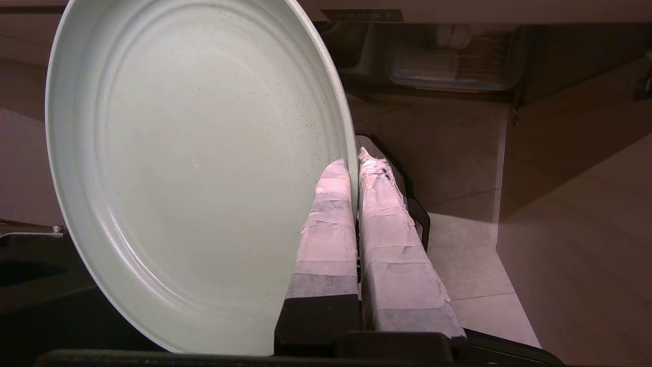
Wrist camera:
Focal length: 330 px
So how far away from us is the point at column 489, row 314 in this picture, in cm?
Estimated at 103.5 cm.
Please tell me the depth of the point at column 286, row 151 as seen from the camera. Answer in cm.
I'd say 16.4 cm.
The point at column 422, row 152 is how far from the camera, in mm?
That's 1000 mm.
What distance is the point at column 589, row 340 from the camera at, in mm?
Around 370 mm.
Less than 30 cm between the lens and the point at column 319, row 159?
Yep
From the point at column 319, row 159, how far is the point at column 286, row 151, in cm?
Roughly 1.8 cm.
